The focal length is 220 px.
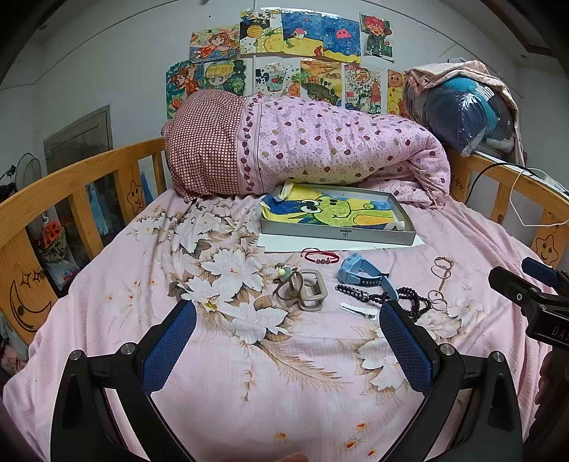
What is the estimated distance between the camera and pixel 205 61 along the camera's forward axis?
890 mm

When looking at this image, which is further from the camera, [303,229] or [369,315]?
[303,229]

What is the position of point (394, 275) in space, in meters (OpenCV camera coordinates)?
(0.191, 0.062, 0.346)

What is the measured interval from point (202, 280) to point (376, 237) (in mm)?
348

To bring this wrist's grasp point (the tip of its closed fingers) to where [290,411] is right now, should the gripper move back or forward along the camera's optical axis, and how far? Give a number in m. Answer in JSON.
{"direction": "forward", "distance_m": 0.034}

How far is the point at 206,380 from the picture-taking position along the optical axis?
0.616 feet

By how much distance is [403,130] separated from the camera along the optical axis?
0.520m

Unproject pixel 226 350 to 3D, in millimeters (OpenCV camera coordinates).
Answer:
(-68, 129, 224)

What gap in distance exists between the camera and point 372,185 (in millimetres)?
647

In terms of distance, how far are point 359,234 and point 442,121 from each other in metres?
0.564

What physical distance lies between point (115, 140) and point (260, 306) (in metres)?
1.523

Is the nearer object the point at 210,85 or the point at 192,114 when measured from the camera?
the point at 192,114

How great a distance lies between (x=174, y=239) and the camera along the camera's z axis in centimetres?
42.5

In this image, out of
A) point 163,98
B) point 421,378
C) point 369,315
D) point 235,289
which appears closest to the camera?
point 421,378

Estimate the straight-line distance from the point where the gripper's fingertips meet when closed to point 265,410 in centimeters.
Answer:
13.7

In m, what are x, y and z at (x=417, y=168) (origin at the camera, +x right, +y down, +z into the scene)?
(0.418, -0.225, 0.573)

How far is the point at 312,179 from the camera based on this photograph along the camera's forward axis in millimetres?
624

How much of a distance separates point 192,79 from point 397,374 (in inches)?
58.46

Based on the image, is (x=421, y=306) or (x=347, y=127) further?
(x=347, y=127)

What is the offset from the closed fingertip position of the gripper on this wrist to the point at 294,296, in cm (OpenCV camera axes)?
(1.3, 4.4, 16.6)

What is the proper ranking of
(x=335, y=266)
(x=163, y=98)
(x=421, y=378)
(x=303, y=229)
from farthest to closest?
(x=163, y=98) > (x=303, y=229) > (x=335, y=266) > (x=421, y=378)

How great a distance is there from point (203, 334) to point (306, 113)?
0.657 m

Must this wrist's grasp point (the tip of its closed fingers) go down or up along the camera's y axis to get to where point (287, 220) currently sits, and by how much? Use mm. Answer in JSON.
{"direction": "up", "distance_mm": 80}

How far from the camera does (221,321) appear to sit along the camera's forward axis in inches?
9.74

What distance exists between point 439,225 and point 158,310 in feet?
2.144

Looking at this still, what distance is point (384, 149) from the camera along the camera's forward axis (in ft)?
1.744

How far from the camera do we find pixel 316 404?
171 mm
